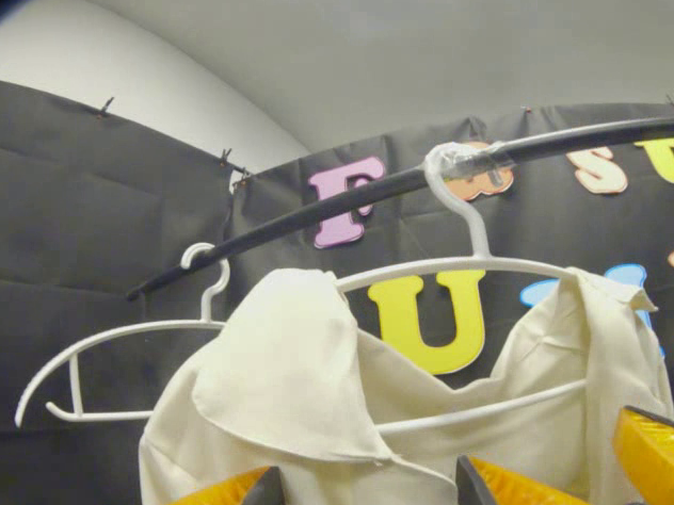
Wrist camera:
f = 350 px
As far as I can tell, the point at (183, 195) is 120.5 cm from the camera.
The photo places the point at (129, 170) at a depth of 101.2 cm.
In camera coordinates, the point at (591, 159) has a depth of 76.4 cm.
